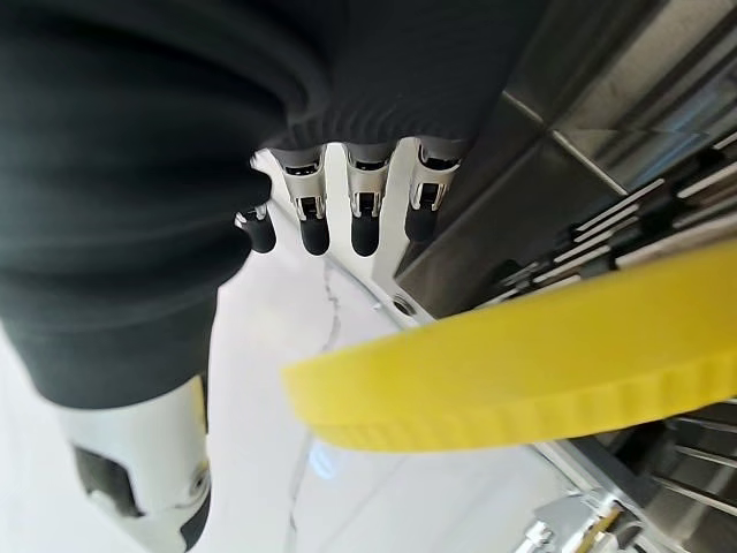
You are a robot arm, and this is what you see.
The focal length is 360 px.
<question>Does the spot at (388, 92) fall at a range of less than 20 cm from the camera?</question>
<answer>Yes</answer>
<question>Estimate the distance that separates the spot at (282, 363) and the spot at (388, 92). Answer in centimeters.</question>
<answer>Roughly 45.2 cm</answer>
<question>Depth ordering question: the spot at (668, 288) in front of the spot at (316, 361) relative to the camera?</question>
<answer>Yes</answer>
